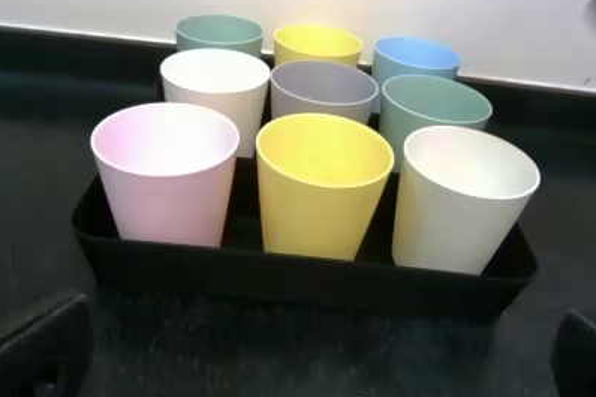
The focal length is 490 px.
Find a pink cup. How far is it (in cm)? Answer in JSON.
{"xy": [163, 143], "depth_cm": 29.1}
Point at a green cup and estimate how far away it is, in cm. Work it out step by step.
Pixel: (204, 30)
Endpoints: (175, 30), (262, 38)
Apparent span = √((262 - 175)² + (38 - 30)²) = 87 px
True span ≈ 7.8 cm
Distance from the camera = focal length × true span / apparent span = 490 × 7.8 / 87 = 43.9 cm
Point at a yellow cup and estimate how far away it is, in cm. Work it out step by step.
Pixel: (327, 158)
Endpoints: (315, 255), (328, 116)
Apparent span = √((328 - 315)² + (255 - 116)²) = 140 px
True span ≈ 8.4 cm
Distance from the camera = focal length × true span / apparent span = 490 × 8.4 / 140 = 29.4 cm
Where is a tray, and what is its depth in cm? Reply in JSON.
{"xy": [140, 267], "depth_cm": 26.9}
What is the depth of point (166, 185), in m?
0.240
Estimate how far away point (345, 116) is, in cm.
33.3
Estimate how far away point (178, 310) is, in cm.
27.7
